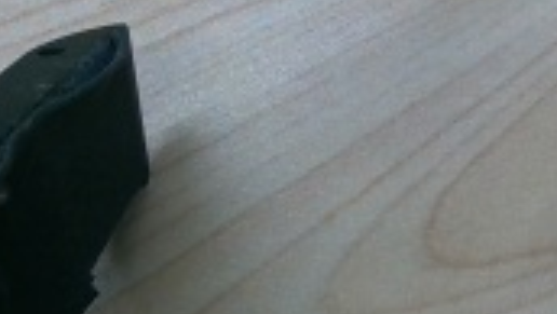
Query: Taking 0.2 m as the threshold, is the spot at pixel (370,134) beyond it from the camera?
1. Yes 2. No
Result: 2
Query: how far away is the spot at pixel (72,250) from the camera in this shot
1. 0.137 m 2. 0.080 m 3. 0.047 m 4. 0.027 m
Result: 2
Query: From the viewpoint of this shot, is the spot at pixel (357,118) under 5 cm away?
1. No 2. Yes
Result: 1
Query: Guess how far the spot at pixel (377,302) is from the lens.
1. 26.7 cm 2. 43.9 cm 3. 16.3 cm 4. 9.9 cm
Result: 4
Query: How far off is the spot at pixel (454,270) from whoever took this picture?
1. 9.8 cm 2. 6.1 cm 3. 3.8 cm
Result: 1
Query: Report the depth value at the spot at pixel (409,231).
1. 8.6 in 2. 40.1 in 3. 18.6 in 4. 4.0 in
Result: 4
